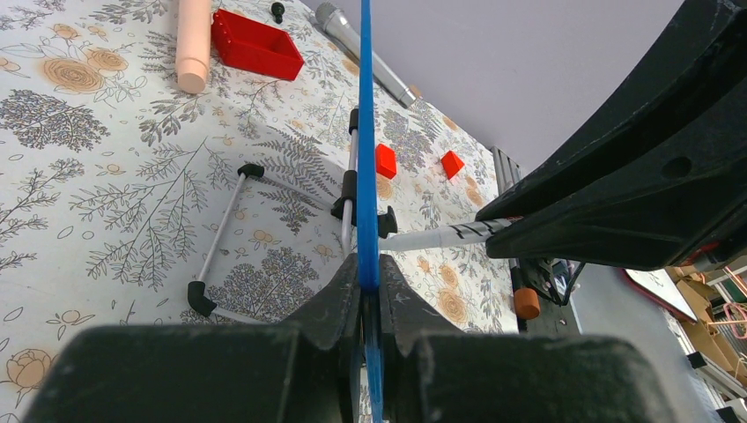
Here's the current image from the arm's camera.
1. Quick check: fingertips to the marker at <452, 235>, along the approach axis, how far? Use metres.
0.023 m
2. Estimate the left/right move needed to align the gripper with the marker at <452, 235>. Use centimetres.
right by 3.7 cm
